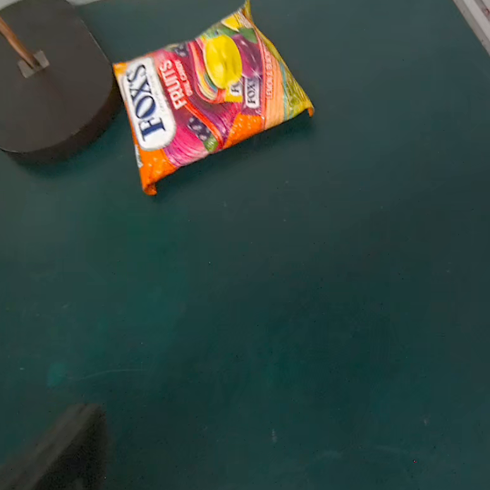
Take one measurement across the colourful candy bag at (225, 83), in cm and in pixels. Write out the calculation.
Actual size ~ 14.0 cm
Endpoints: (132, 130), (280, 56)
Size in pixels = sqrt((280 - 132)**2 + (130 - 56)**2) = 165 px
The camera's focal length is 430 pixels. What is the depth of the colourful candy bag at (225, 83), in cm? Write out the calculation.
Distance from the camera = focal length * actual size / size in pixels = 430 * 14.0 / 165 = 36.5 cm
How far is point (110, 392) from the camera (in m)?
0.282
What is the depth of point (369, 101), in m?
0.383
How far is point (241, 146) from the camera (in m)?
0.373
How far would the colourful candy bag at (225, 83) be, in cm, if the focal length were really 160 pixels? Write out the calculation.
Distance from the camera = focal length * actual size / size in pixels = 160 * 14.0 / 165 = 13.6 cm
